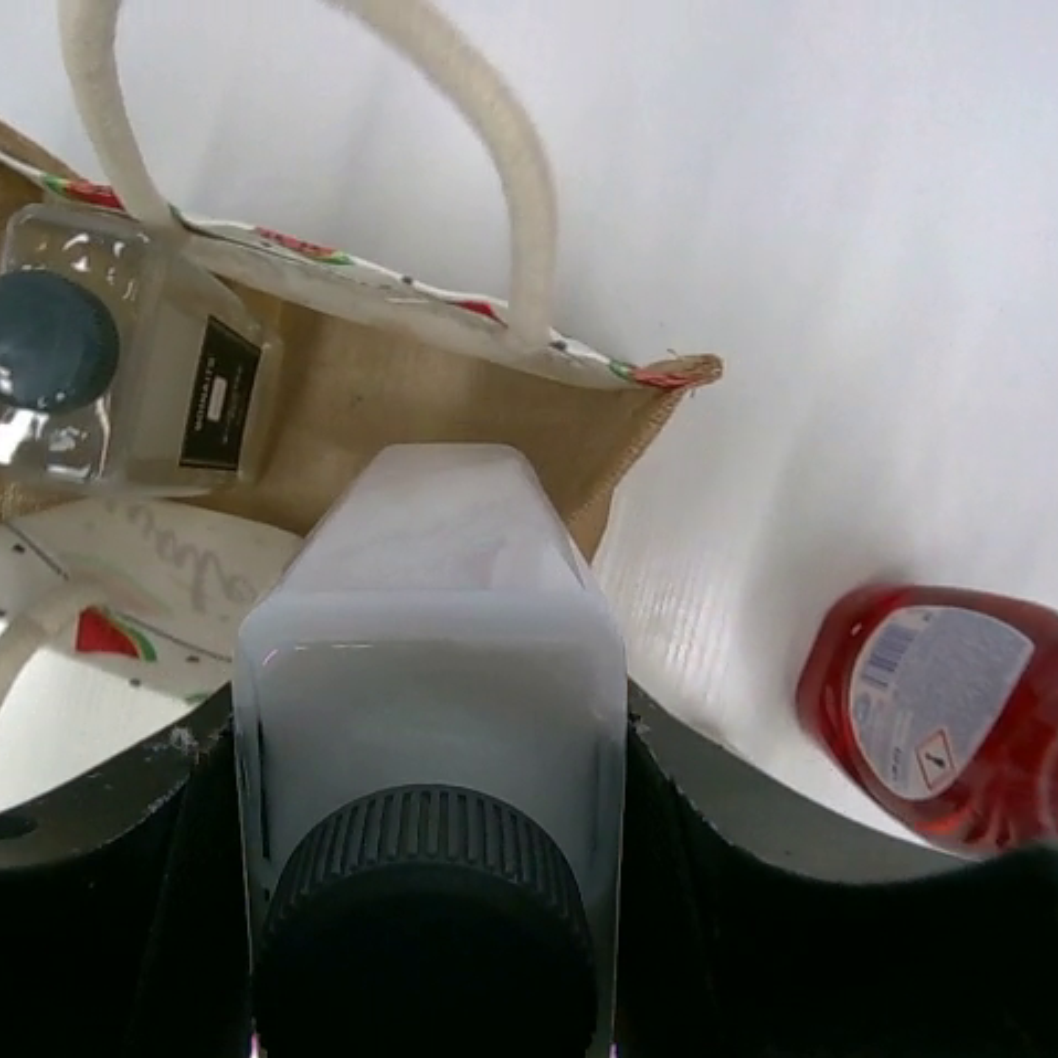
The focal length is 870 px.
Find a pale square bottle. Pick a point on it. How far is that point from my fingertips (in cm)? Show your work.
Where the fingertips would meet: at (433, 655), depth ≈ 14.9 cm
Pale square bottle: at (124, 369), depth ≈ 22.8 cm
Ahead = object depth - fingertip depth = 22.8 - 14.9 = 7.9 cm
Right of the fingertips ≈ -8.4 cm
Down from the fingertips ≈ -6.4 cm
Straight-line distance = √(ahead² + right² + down²) = √(7.9² + (-8.4)² + (-6.4)²) = 13.2 cm
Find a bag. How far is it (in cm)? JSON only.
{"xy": [378, 376], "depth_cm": 37.9}
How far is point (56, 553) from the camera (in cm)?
27.5
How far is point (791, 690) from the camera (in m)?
0.398
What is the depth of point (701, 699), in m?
0.398
